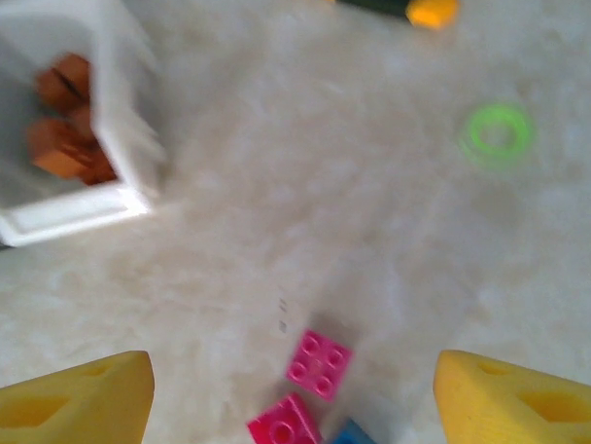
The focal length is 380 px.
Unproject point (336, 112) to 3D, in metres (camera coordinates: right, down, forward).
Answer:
(0.031, -0.083, 0.292)

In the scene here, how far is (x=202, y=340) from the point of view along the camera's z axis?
0.859 ft

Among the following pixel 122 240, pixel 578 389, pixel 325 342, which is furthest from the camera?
pixel 122 240

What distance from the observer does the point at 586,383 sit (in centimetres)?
21.0

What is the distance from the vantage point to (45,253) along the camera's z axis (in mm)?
310

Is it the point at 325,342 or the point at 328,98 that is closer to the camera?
the point at 325,342

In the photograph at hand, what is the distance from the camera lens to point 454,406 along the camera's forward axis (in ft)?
0.275

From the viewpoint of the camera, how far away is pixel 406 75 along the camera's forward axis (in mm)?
289

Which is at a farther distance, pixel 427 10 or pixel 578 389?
pixel 427 10

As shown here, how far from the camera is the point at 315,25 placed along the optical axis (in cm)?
32.0

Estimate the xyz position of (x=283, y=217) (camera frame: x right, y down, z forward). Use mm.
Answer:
(-9, -3, 276)

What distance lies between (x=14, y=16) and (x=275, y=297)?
0.295m

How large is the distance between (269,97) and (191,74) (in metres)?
0.080

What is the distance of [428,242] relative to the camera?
0.250 metres

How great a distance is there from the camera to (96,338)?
27.8cm

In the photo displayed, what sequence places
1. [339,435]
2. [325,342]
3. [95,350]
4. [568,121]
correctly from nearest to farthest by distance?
[339,435] < [325,342] < [568,121] < [95,350]

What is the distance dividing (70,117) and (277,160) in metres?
0.198

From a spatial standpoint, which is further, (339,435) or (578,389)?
(339,435)

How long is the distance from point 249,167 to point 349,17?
0.500 feet

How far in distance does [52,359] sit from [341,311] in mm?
219

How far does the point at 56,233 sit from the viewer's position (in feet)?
0.902

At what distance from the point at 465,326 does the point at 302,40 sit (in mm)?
251

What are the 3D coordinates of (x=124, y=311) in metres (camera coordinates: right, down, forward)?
(-0.126, 0.066, 0.280)
